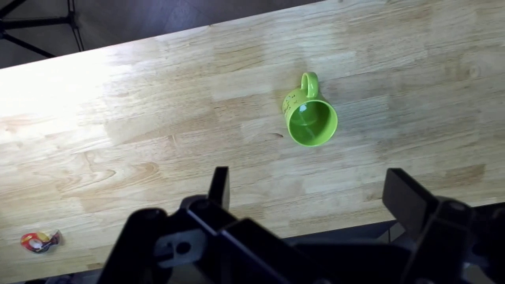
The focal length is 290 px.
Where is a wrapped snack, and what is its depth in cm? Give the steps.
Location: (38, 241)
Endpoints: (40, 232), (42, 252)
Size in the image = √((42 - 40)² + (252 - 232)²) = 20 px
Real size ≈ 4.9 cm
Depth = focal length · real size / size in the image = 290 · 4.9 / 20 = 71.0 cm
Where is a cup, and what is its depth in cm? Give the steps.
Location: (312, 122)
Endpoints: (295, 89), (323, 143)
Size in the image = √((323 - 295)² + (143 - 89)²) = 61 px
Real size ≈ 11.3 cm
Depth = focal length · real size / size in the image = 290 · 11.3 / 61 = 53.7 cm
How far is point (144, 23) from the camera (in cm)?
117.3
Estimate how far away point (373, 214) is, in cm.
69.6
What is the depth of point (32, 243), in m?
0.694
